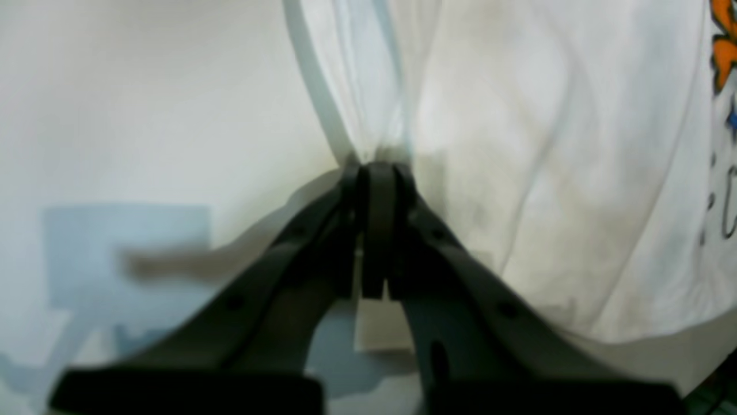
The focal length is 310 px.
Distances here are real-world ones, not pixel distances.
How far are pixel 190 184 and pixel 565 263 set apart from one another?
173mm

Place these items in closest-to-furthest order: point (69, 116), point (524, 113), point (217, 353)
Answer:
point (217, 353) < point (69, 116) < point (524, 113)

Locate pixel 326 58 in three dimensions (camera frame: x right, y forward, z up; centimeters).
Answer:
(-1.7, 11.0, 5.4)

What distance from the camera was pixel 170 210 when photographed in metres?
0.108

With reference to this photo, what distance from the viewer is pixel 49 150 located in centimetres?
9.4

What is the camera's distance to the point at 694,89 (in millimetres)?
148

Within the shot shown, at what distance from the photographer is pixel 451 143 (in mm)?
131

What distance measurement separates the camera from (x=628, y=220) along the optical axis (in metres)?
0.164

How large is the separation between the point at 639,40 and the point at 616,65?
14 mm

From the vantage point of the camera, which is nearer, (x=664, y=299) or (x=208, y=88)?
(x=208, y=88)

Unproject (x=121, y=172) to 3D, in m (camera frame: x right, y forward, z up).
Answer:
(-0.082, 0.100, 0.013)

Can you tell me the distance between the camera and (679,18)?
0.449 feet

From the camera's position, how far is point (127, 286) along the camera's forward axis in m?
0.110

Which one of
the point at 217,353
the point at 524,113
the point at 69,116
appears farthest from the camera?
the point at 524,113

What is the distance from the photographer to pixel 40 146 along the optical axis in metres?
0.093

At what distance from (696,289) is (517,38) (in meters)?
0.188

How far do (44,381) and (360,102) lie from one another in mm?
153

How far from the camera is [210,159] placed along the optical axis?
0.107m

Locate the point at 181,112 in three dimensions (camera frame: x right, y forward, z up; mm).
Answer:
(-63, 101, 32)

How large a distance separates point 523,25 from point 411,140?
0.213 ft

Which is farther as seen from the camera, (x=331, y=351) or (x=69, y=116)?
(x=331, y=351)

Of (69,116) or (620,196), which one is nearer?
(69,116)
